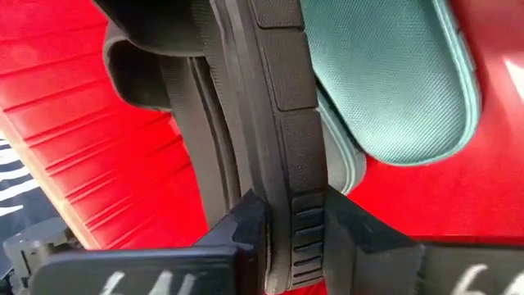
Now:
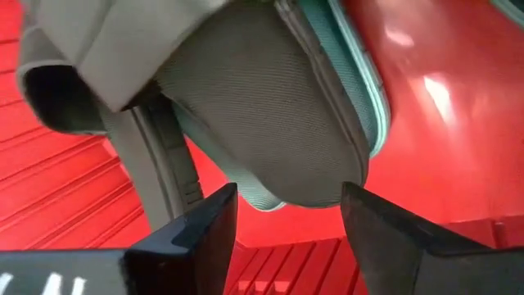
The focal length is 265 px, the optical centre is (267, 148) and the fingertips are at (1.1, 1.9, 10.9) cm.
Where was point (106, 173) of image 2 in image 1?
[168, 151]
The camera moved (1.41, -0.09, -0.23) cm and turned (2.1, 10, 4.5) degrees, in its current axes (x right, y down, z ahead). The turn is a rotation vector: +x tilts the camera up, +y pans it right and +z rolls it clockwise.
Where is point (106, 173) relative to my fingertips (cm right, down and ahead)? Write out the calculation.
Same point in image 1: (168, 151)
Lens distortion: small
With the camera's turn undone = (168, 151) rotated by (-2.1, -10, -4.5) degrees = (112, 172)
Parallax in x = 112 - 106 = 6 px, too small to triangulate
Depth by eye ~ 29.1 cm
Right of the camera ~ -17.9 cm
Down from the camera ~ 2.8 cm
Offset = (right, down, depth) - fingertips = (-17.9, 2.8, 29.1) - (1.1, 1.9, 10.9) = (-19.0, 0.9, 18.2) cm
Between the fingers? no
